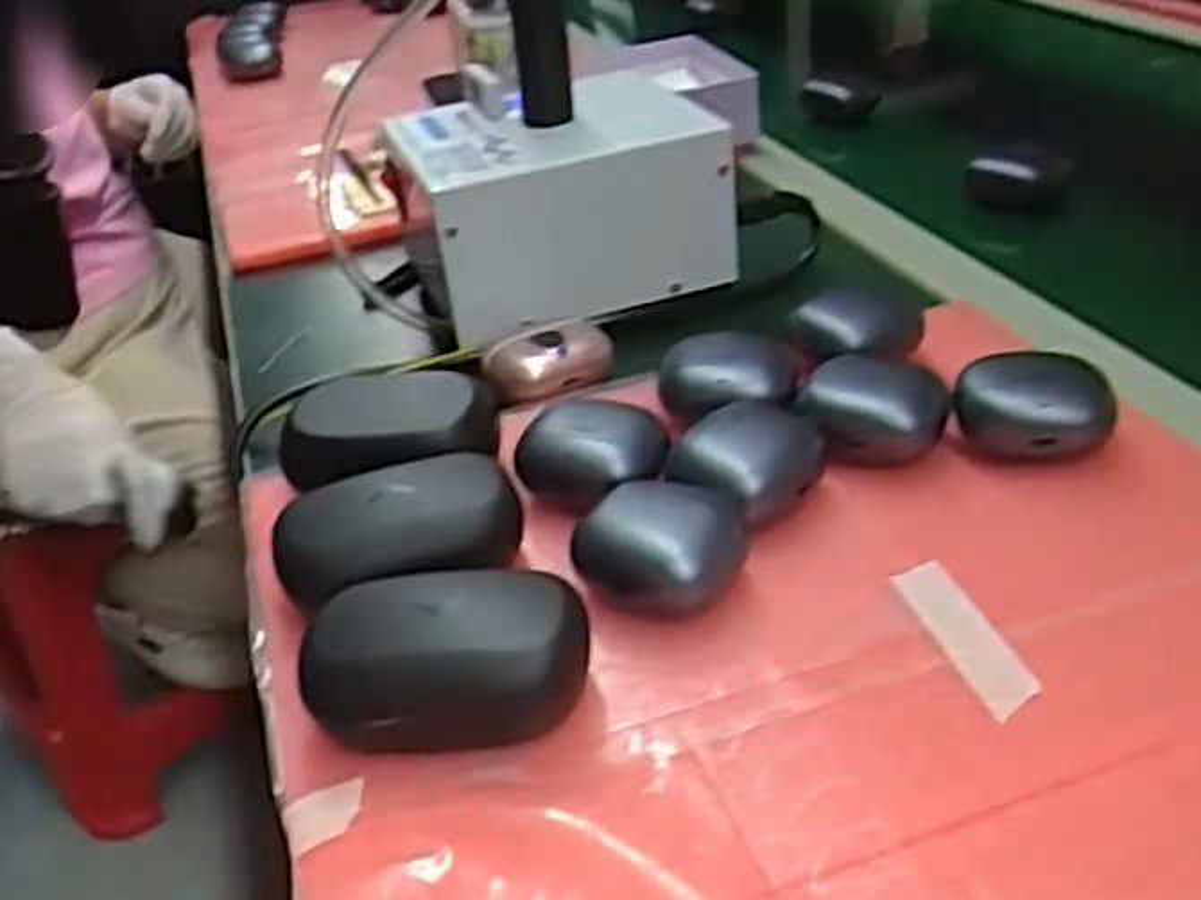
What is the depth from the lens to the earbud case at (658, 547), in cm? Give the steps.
Edges: (570, 547), (748, 547)
True size parallel to the image plane ~ 6.1 cm
Apparent size = 748 - 570 = 178 px
Focal length ~ 1130 px
Depth = focal length * true size / apparent size = 1130 * 6.1 / 178 = 38.7 cm
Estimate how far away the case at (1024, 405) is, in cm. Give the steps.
Edges: (954, 405), (1118, 405)
True size parallel to the image plane ~ 6.4 cm
Apparent size = 1118 - 954 = 164 px
Depth = focal length * true size / apparent size = 1130 * 6.4 / 164 = 44.1 cm
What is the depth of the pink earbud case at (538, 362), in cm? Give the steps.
Edges: (486, 377), (611, 340)
True size parallel to the image plane ~ 6.0 cm
Apparent size = sqrt((611 - 486)**2 + (377 - 340)**2) = 130 px
Depth = focal length * true size / apparent size = 1130 * 6.0 / 130 = 52.2 cm
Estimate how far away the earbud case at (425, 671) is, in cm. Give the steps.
Edges: (298, 660), (589, 660)
True size parallel to the image plane ~ 9.0 cm
Apparent size = 589 - 298 = 291 px
Depth = focal length * true size / apparent size = 1130 * 9.0 / 291 = 34.9 cm
